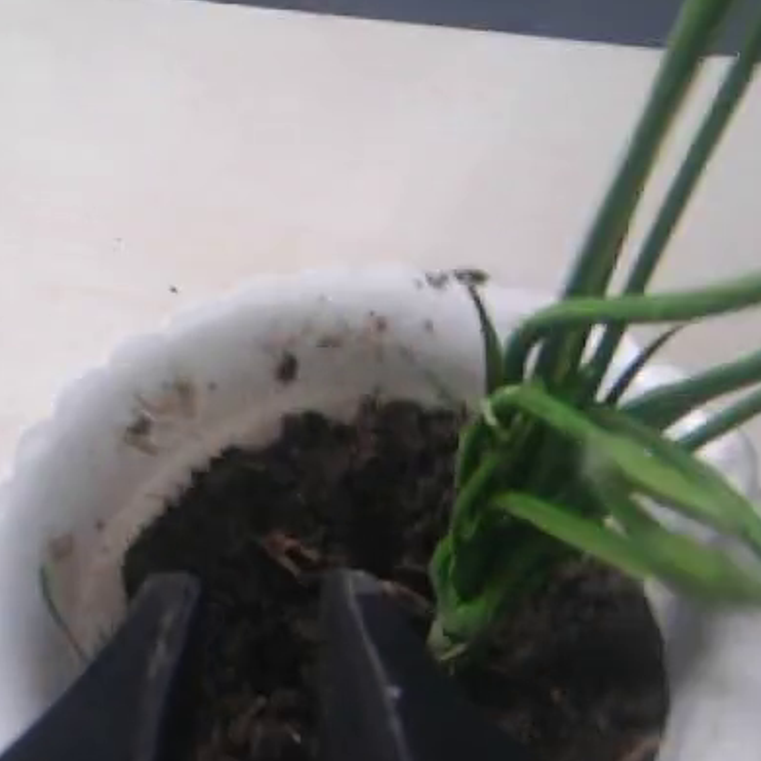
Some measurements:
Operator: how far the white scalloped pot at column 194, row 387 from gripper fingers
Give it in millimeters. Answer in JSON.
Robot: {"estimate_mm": 72}
